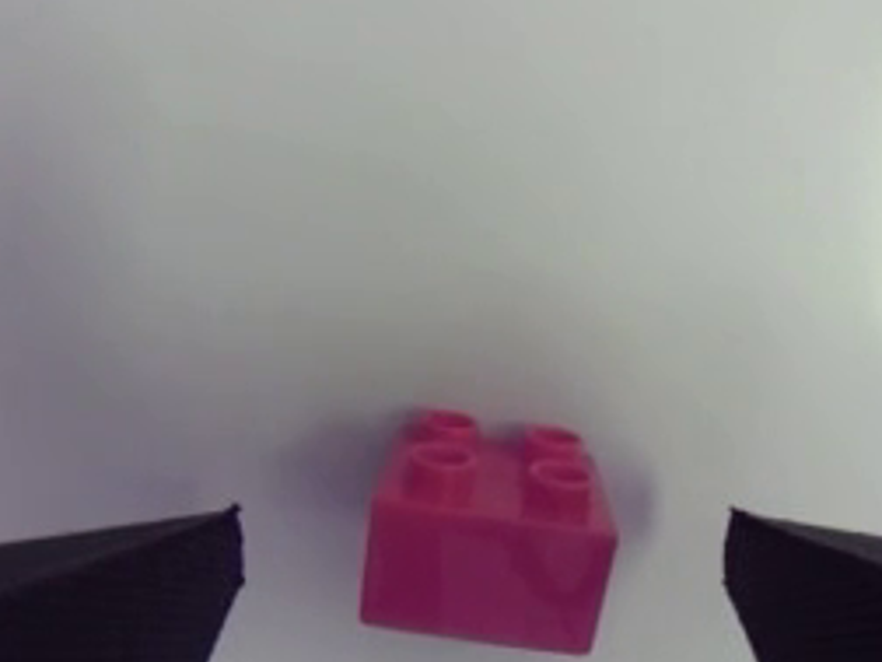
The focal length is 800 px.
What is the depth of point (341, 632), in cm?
13.6
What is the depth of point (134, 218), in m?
0.124
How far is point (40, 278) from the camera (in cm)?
12.6
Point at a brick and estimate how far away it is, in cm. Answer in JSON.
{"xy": [502, 530], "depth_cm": 9.2}
